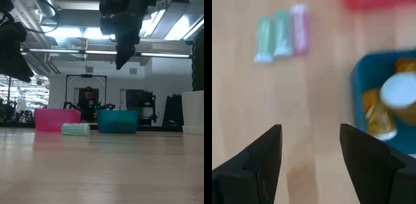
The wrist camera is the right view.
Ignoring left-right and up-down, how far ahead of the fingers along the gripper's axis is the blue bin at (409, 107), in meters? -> 0.108 m.
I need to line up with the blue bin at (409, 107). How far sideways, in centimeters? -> 12.7 cm right.
